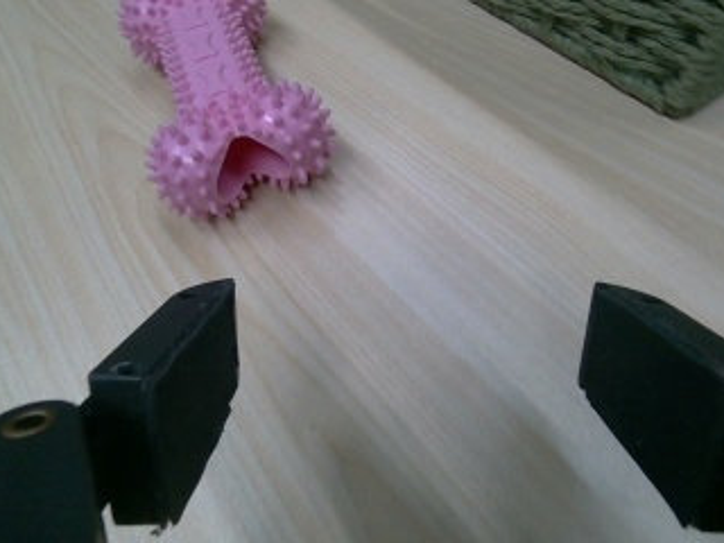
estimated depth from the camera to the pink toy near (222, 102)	15.1 centimeters
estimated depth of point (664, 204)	14.9 centimeters
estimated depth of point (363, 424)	12.5 centimeters
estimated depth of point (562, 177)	15.9 centimeters
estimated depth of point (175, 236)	16.3 centimeters
